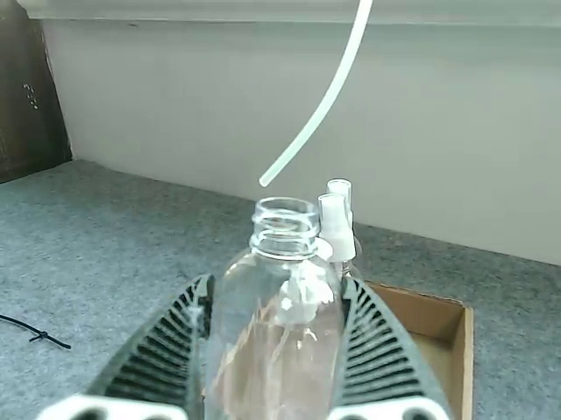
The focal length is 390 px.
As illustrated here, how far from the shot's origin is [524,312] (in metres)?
0.37

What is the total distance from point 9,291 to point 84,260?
0.08 m

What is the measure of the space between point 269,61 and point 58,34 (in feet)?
1.26

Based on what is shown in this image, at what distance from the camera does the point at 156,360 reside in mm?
87

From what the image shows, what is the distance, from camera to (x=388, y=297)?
33.9cm

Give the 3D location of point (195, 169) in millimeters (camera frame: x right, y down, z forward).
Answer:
(-149, -65, 617)

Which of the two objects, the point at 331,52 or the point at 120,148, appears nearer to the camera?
the point at 331,52

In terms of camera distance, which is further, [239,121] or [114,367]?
[239,121]

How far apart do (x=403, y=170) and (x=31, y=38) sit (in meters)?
0.62

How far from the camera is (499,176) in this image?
0.42m

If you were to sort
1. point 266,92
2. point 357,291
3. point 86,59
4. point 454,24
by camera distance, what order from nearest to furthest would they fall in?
point 357,291, point 454,24, point 266,92, point 86,59

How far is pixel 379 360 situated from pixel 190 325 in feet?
0.15

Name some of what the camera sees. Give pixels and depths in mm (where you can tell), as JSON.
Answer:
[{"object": "cardboard box", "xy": [443, 323], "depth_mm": 326}, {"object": "clear bottle", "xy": [279, 306]}]

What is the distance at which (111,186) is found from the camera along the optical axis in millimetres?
629

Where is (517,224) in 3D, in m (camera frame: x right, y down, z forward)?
(0.250, 0.015, 0.436)

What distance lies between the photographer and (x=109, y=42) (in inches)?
23.22

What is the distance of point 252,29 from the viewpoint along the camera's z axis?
1.578ft

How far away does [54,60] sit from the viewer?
0.66 m
